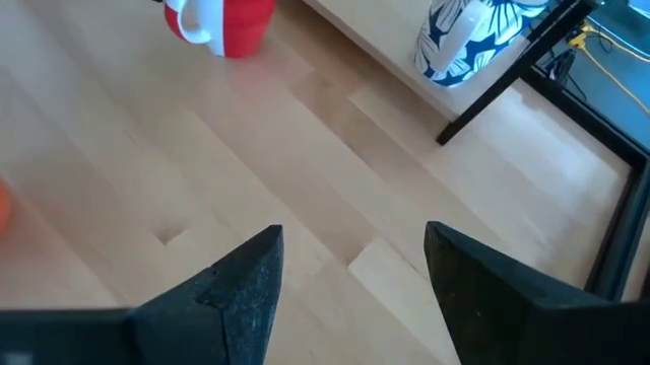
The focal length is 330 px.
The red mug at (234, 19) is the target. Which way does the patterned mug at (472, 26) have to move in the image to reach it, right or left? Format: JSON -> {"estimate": "left"}
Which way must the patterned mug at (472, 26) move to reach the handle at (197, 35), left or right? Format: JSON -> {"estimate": "left"}
